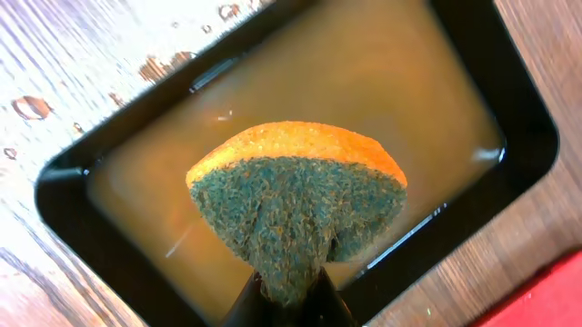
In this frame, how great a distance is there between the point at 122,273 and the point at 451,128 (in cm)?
23.7

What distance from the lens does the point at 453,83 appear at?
212 mm

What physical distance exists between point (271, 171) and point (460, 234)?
0.177 metres

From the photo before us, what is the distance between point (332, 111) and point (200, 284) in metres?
0.148

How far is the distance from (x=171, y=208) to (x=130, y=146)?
0.151ft

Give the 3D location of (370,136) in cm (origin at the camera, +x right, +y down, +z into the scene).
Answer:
(5.5, -1.9, 20.7)

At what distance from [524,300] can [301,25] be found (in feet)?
0.944

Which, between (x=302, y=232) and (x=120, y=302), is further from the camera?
(x=120, y=302)

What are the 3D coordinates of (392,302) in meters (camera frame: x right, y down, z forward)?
(0.063, 0.086, 0.184)

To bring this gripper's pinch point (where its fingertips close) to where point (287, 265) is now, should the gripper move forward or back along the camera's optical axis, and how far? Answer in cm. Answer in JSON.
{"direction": "back", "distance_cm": 2.6}

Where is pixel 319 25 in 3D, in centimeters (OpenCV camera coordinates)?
(1.8, -9.1, 19.3)

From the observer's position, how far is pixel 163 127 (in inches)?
7.25

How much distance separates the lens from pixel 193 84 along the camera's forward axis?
181 millimetres

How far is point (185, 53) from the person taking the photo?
0.607 feet

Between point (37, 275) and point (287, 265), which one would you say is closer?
point (287, 265)

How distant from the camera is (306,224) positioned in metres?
0.069

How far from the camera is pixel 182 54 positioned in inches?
7.27

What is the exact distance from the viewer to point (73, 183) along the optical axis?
0.569ft

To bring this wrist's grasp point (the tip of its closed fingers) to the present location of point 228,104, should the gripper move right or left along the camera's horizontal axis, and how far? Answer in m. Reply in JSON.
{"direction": "left", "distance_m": 0.039}

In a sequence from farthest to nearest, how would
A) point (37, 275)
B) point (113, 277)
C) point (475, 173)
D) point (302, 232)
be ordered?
point (475, 173) → point (37, 275) → point (113, 277) → point (302, 232)

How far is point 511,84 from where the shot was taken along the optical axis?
190 mm

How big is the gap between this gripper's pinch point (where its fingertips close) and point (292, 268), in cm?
2.7

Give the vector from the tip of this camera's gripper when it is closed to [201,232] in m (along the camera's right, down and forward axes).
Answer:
(-0.059, 0.011, 0.101)

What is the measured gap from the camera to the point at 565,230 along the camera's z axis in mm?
253

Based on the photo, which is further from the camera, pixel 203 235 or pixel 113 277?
pixel 203 235

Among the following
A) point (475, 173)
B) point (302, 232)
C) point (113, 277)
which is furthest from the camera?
point (475, 173)

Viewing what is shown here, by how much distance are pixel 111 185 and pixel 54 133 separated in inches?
1.83
